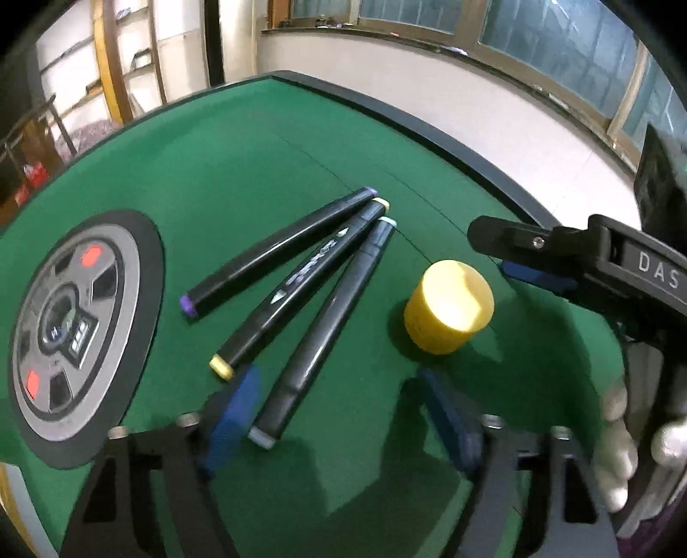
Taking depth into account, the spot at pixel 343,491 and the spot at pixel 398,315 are 10.0 centimeters apart.
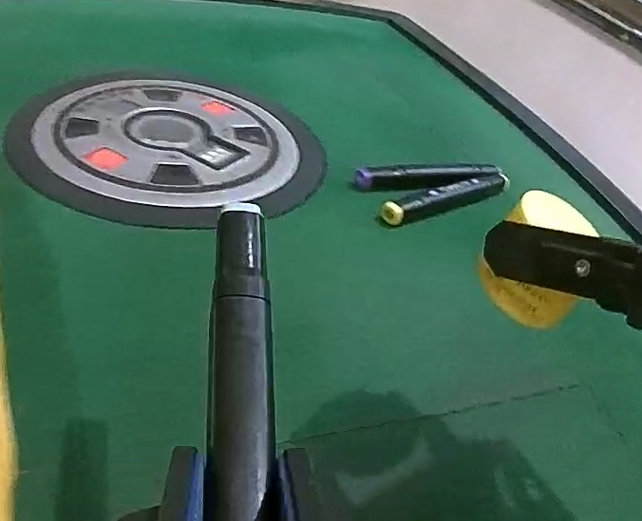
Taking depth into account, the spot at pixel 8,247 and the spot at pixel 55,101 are 18.6 centimeters apart.
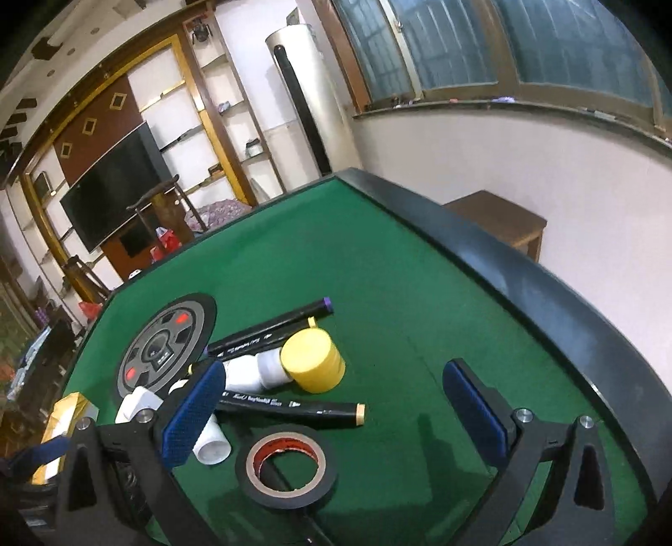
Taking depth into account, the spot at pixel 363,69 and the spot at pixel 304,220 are 179.6 centimeters apart.
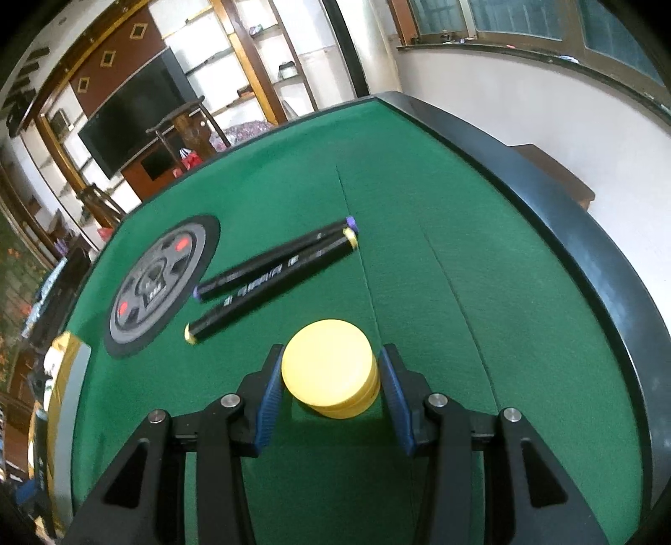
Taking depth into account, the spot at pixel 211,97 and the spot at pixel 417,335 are 235.1 centimeters apart.
